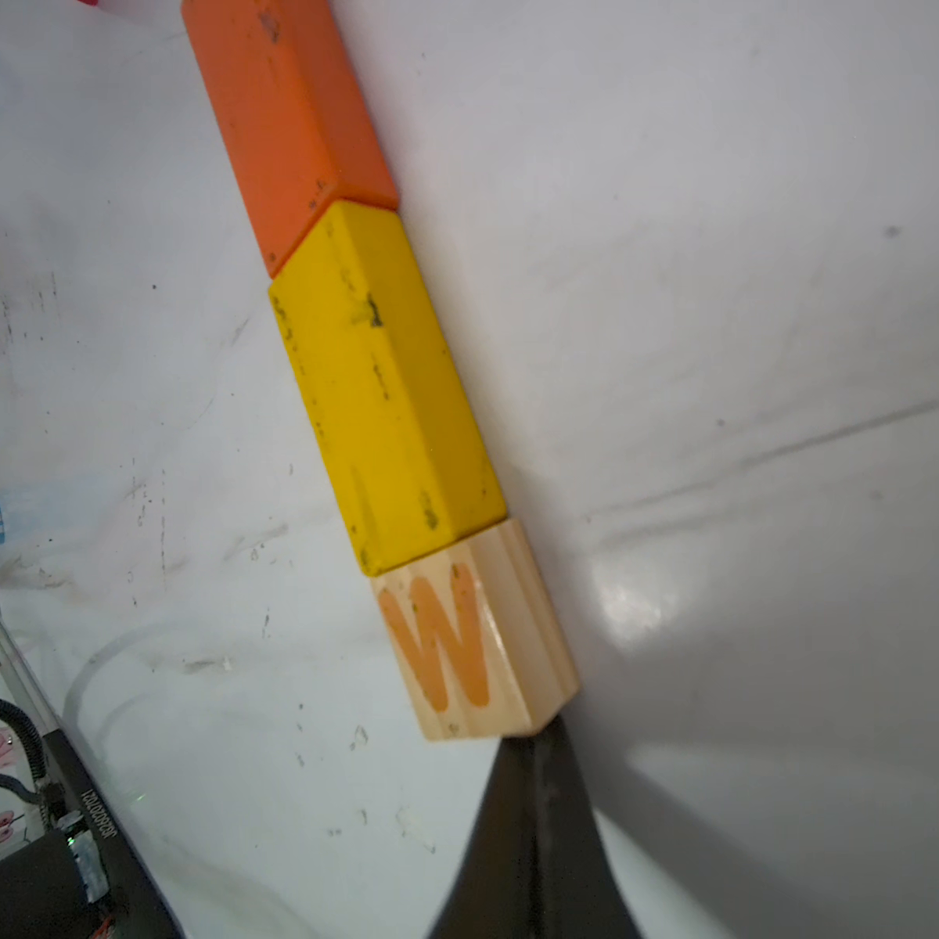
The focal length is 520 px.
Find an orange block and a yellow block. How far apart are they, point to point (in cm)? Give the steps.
Orange block: pixel (269, 50), depth ≈ 8.9 cm
Yellow block: pixel (373, 366), depth ≈ 8.5 cm
Gap across the image ≈ 5.4 cm
Depth gap = 8.9 - 8.5 = 0.4 cm
Total distance = sqrt(gap across the image^2 + depth gap^2) = sqrt(5.4^2 + 0.4^2) = 5.4 cm
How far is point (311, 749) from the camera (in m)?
0.152
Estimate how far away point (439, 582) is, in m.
0.085
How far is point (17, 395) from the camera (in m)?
0.306
